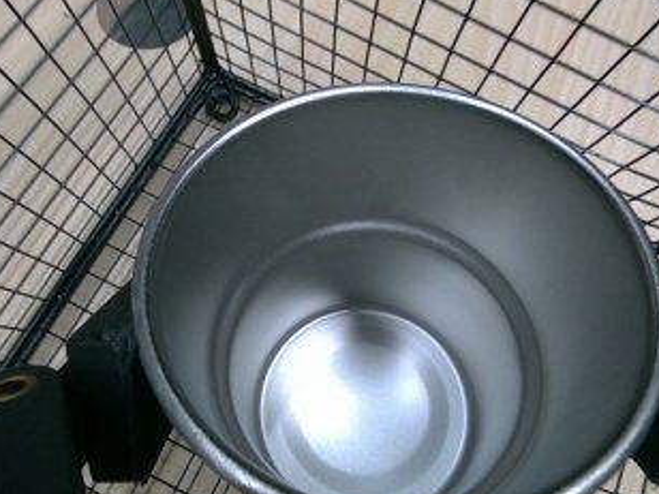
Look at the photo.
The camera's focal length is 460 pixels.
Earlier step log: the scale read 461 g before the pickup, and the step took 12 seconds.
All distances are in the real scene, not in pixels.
Quick check: how far is point column 65, row 315 from point column 450, row 386? A rough figure will do. -> 15 centimetres
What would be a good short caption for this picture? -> Empty metal cup in a black wire basket
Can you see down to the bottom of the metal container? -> Yes, you can
Between the cup at column 396, row 311 and point column 317, row 24, how far is it? A rough figure will do. -> 17 centimetres
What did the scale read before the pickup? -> The scale read 461 g before the pickup.
Which has more distance from the camera: point column 450, row 386 or point column 565, row 428? -> point column 450, row 386
Assess if point column 647, row 268 is at a larger distance from the camera than the cup at column 396, row 311. Yes or no? -> no
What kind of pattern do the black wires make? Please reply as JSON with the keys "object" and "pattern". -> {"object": "black wires", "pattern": "grid"}
